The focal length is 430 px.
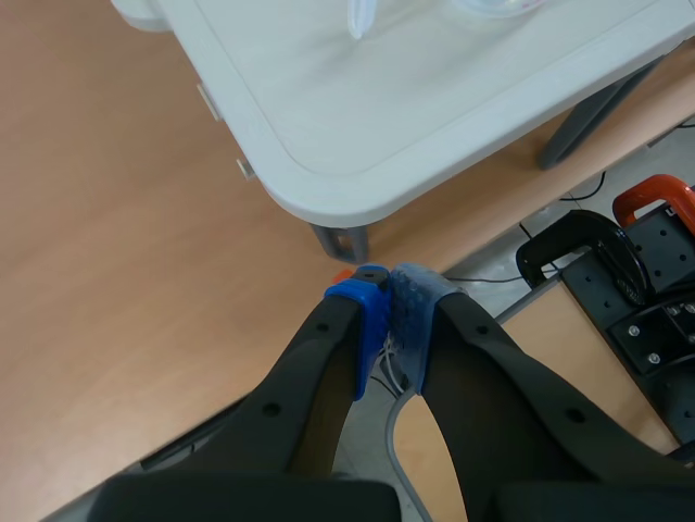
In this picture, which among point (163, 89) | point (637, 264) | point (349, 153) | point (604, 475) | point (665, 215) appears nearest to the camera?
point (604, 475)

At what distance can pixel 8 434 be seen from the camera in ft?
1.484

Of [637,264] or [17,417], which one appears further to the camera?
[17,417]

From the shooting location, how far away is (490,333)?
92 millimetres

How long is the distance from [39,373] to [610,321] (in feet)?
1.967

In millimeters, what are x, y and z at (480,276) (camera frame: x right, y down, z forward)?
(339, 18, 1121)

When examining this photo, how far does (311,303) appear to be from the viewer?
0.458 m

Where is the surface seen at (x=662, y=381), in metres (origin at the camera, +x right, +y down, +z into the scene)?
(0.294, 0.105, 0.399)

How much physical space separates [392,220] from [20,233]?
17.03 inches

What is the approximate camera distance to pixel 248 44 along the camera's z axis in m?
0.259

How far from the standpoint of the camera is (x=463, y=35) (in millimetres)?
255

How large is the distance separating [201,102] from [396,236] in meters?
0.288

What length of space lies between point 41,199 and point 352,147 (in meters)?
0.446

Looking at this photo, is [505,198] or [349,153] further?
[505,198]

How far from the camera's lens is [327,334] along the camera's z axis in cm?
9.3

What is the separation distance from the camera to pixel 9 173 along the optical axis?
19.95 inches

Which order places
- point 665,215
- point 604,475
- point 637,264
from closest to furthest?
point 604,475 < point 637,264 < point 665,215

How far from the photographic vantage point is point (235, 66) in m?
0.256

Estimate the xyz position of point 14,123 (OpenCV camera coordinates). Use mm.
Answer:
(-413, -180, 518)

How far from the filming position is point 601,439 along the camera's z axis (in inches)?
2.44

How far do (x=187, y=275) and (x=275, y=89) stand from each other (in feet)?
0.926

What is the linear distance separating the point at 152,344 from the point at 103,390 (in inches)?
2.80
